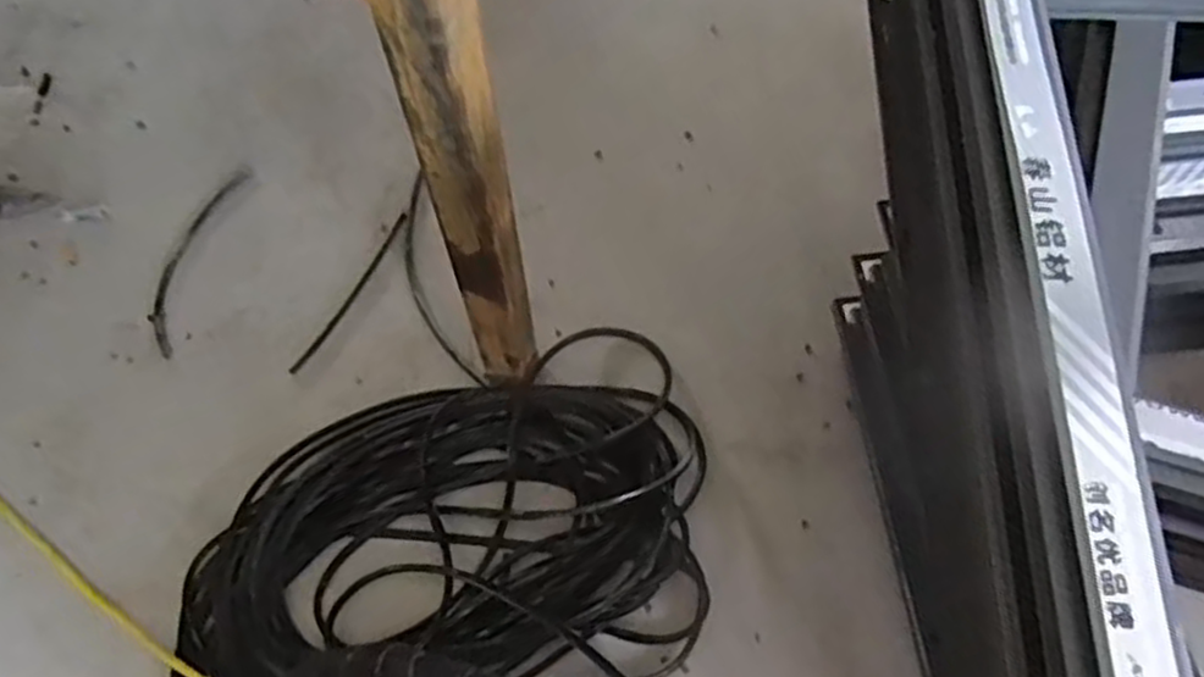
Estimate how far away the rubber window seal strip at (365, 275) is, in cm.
103.9
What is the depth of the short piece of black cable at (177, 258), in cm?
104.7
